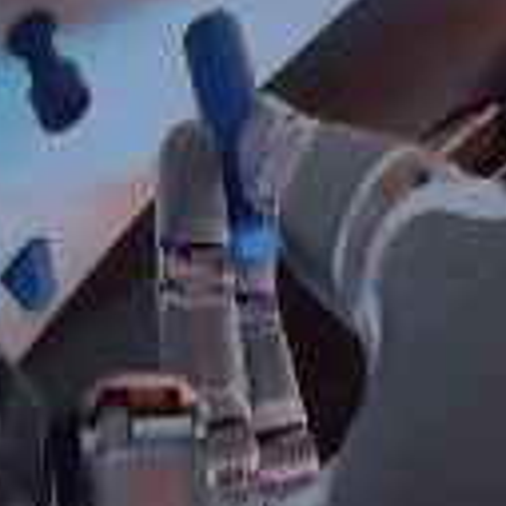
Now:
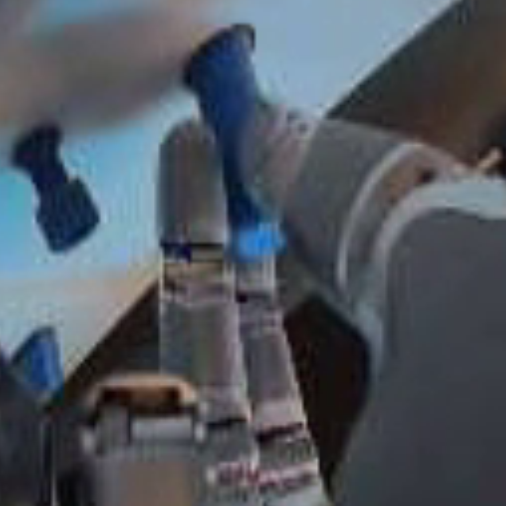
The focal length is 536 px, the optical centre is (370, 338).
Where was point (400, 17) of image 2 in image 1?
out of view
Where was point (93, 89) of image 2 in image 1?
out of view
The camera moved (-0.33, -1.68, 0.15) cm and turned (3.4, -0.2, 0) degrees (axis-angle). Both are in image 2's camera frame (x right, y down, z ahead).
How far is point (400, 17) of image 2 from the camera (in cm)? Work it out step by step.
In image 1: out of view, so can't triangulate
Estimated depth ≈ 20.1 cm
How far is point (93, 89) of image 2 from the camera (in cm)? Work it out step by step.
In image 1: out of view, so can't triangulate
Estimated depth ≈ 11.0 cm
